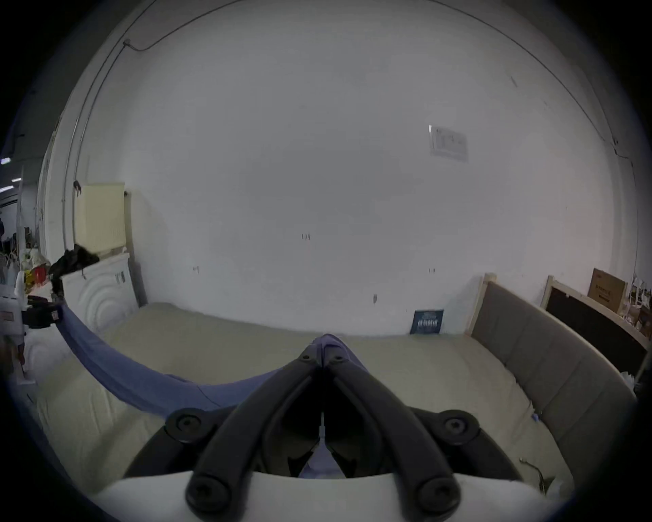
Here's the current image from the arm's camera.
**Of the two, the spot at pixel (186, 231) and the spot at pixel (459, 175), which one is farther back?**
the spot at pixel (186, 231)

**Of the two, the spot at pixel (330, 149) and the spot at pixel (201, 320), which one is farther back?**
the spot at pixel (201, 320)

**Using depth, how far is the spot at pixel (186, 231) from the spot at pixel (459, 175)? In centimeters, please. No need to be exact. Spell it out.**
one hundred forty-six centimetres

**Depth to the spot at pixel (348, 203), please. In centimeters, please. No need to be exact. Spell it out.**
eighty-one centimetres

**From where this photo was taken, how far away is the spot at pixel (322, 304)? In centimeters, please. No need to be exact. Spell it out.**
ninety-two centimetres

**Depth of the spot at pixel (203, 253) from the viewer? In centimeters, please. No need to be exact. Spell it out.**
ninety-one centimetres

